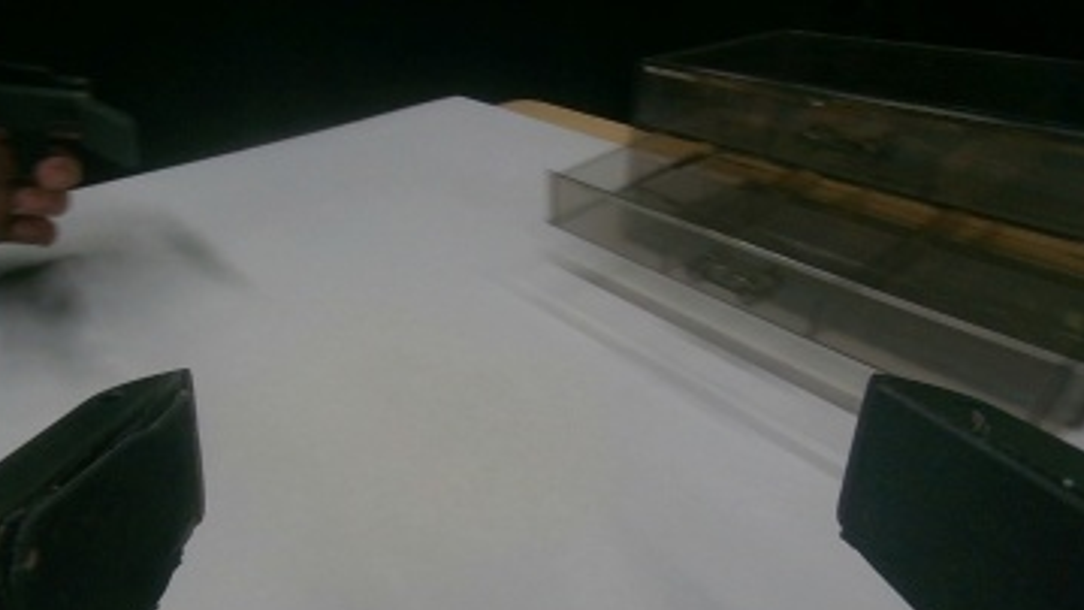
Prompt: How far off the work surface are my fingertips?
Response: The tips are 0.115 m up.

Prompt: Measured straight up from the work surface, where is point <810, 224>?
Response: Its height is 0.046 m.

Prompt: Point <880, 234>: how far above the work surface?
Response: It's 0.051 m up.

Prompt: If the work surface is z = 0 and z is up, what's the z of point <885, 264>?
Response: Its height is 0.042 m.

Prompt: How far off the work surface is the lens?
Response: It's 0.187 m up.

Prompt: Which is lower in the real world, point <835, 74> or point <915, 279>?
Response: Point <915, 279> is lower.

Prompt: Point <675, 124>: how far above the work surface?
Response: It's 0.075 m up.

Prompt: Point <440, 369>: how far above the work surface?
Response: Its height is 0.000 m.

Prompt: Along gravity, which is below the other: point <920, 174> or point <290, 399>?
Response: It's point <290, 399>.

